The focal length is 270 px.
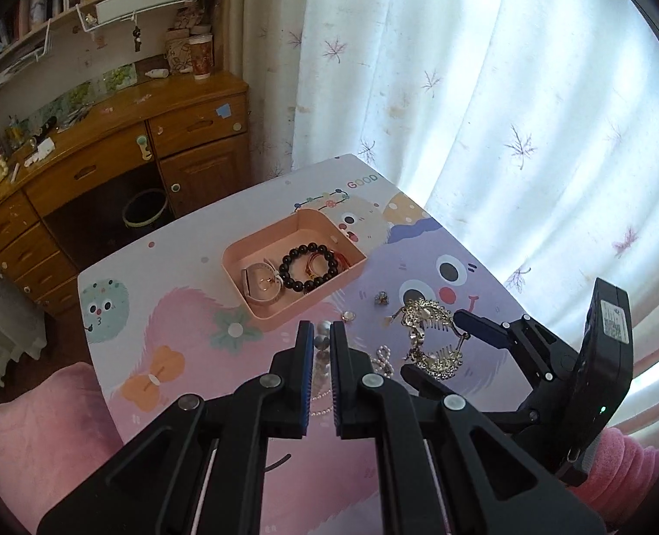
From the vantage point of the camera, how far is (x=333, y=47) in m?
0.432

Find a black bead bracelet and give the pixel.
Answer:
(310, 267)

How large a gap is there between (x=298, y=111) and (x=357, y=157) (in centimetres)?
18.6

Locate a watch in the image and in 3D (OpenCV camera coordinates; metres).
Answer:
[260,283], at (-0.102, 0.024, 0.388)

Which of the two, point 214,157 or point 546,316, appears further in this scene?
point 214,157

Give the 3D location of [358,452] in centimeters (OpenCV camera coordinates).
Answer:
(3.8, 23.3, 27.6)

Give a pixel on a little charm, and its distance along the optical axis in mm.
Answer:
(380, 299), 396 mm

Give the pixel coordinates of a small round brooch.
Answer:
(348, 316)

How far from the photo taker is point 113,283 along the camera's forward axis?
33.9 cm

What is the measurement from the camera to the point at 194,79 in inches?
28.73

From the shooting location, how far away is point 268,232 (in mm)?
405

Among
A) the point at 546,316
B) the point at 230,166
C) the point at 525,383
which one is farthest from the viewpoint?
the point at 230,166

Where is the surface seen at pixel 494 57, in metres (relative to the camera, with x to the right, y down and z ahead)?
(0.246, -0.301, 0.239)

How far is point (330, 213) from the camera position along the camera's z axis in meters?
0.492

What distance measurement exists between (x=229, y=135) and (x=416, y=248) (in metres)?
0.742

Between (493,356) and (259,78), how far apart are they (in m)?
0.946

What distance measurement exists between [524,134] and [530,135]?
0.034ft

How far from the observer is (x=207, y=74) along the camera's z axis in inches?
28.60

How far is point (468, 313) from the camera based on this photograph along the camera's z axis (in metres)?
0.208

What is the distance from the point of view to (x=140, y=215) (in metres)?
0.972

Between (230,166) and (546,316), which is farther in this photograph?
(230,166)
